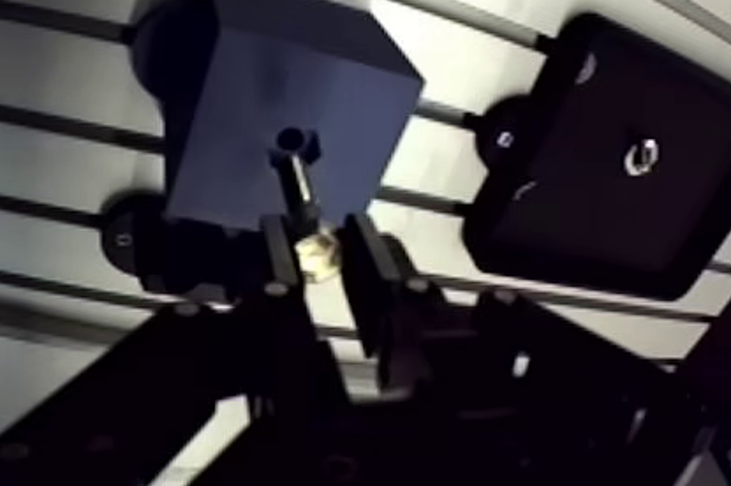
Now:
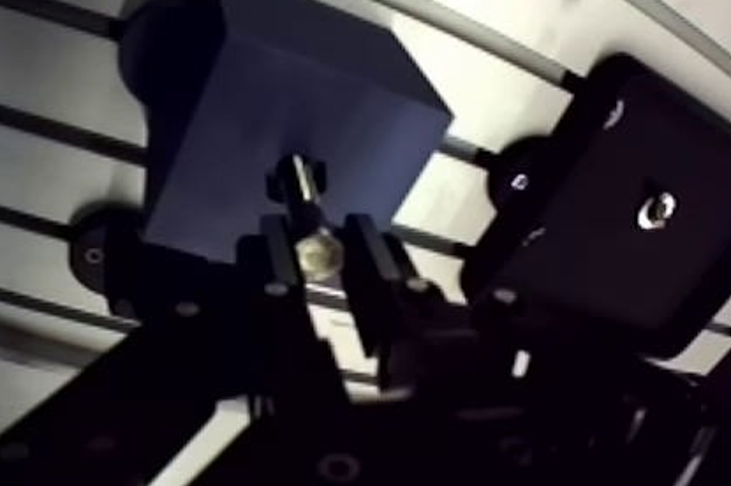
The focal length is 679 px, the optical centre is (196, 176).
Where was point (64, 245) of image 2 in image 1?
[96, 233]
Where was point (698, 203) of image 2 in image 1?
[682, 146]
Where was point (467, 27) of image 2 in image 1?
[440, 3]
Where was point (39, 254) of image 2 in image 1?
[74, 243]
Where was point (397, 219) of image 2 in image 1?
[387, 181]
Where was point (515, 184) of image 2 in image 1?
[500, 142]
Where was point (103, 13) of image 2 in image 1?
[115, 21]
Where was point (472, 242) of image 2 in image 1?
[469, 199]
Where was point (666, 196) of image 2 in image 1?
[649, 142]
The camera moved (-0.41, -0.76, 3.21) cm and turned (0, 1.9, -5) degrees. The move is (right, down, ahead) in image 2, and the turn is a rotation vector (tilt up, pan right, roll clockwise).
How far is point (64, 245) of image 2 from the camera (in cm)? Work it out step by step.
Same point in image 1: (96, 233)
Lens distortion: small
Without the rotation = (96, 233) rotated by (0, -1.9, 5) degrees = (68, 223)
Disparity in y = 223 - 245 = -22 px
Pixels from centre = 223 - 176 = 47 px
Depth = (focal length × move down - pixels from centre × move ahead) / disparity = (679 × (-0.76) - 47 × 3.21) / (-22) = (-516.04 - 150.87) / (-22) = -666.91 / (-22) = 30.3 cm
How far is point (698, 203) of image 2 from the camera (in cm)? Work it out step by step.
Same point in image 1: (682, 146)
Lens distortion: too large to triangulate
Depth by eye ≈ 30.2 cm
